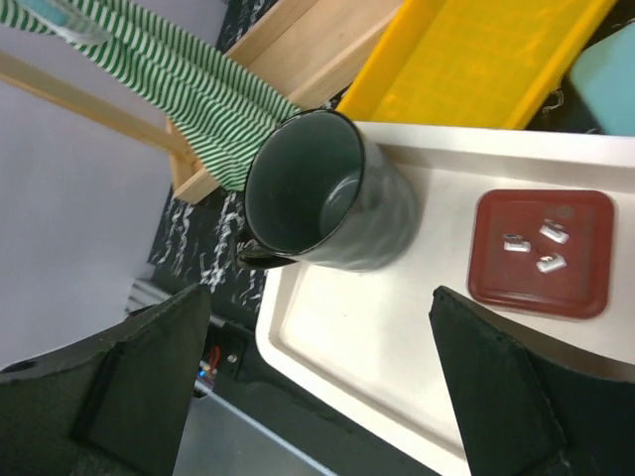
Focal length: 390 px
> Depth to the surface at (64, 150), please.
75.1 cm
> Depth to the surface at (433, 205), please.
26.6 cm
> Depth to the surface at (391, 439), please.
24.1 cm
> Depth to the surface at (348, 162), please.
27.2 cm
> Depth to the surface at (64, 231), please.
77.8 cm
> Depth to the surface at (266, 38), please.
78.2 cm
